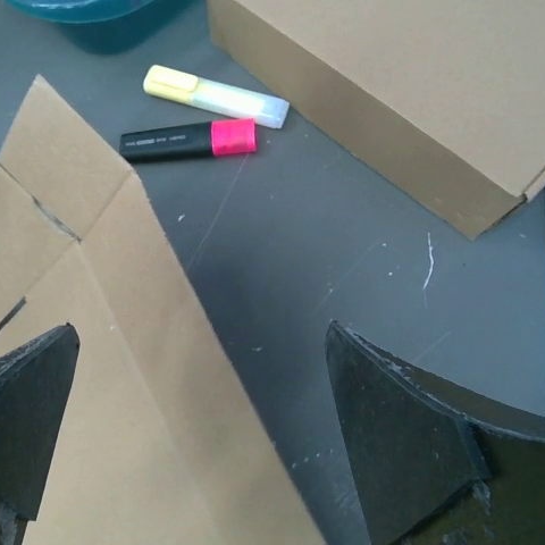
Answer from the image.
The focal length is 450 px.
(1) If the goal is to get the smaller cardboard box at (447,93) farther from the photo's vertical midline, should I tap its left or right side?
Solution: left
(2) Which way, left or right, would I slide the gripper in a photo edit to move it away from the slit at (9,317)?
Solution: right
